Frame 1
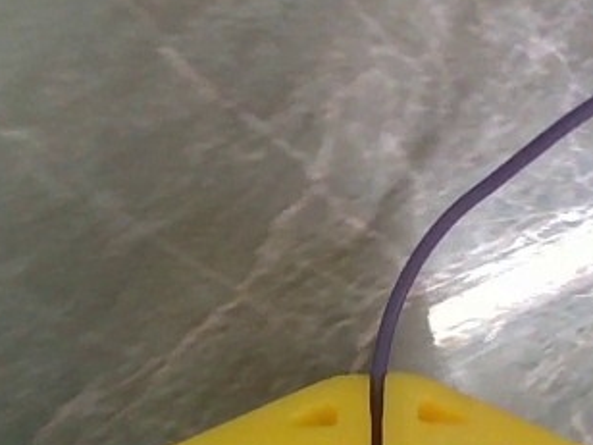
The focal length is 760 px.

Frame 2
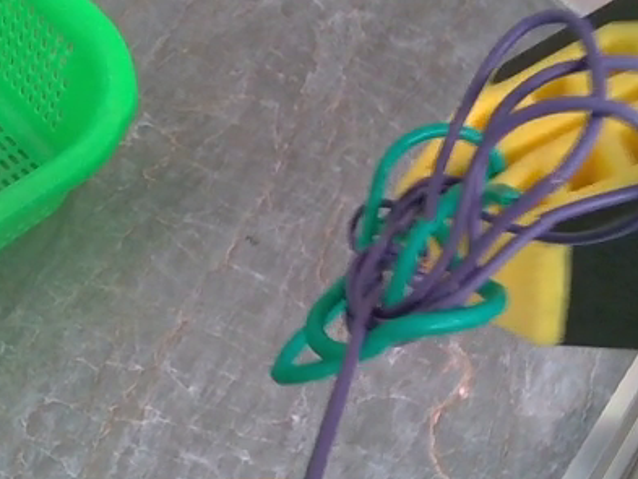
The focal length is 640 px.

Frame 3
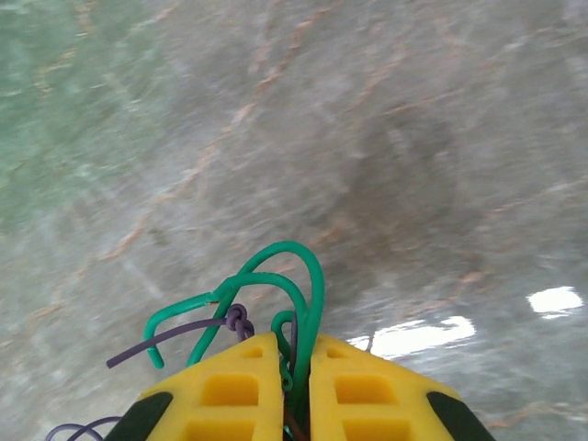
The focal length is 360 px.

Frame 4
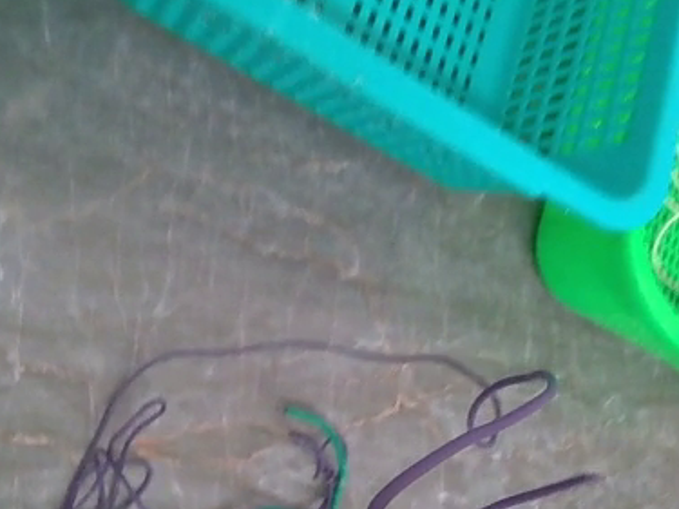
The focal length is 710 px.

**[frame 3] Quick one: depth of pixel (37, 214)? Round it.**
Roughly 15 cm from the viewpoint.

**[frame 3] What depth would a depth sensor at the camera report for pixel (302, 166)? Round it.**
It's about 12 cm away.

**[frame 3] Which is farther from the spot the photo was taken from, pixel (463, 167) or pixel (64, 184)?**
My answer is pixel (64, 184).

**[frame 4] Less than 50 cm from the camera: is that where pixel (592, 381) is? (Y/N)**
Y

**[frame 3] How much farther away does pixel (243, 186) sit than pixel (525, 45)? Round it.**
3 cm.

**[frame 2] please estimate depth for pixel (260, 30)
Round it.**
Somewhere near 46 cm.

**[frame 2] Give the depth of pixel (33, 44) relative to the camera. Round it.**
About 33 cm from the camera.

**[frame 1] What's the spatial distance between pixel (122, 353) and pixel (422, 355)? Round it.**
About 4 cm, straight-line.

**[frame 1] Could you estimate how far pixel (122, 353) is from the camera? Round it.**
The camera is 10 cm from pixel (122, 353).

